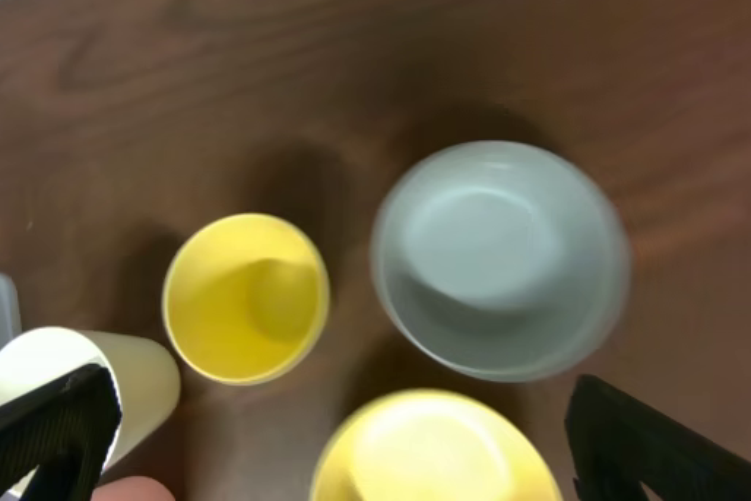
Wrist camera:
wrist cam says up or down from the gripper axis for the yellow bowl near [424, 447]?
A) down
B) up

A

How far do the fingertips need to slide left or right to match up with the white bowl near [500, 243]?
A) right 99 millimetres
B) left 99 millimetres

A

Please estimate how far the white bowl near [500, 243] lies ahead of the gripper tips along its pointing axis.
A) 537 millimetres
B) 318 millimetres
C) 188 millimetres
D) 907 millimetres

C

Please report the distance between the lens and the yellow bowl near [424, 447].
A) 134 millimetres
B) 554 millimetres
C) 1127 millimetres
D) 272 millimetres

D

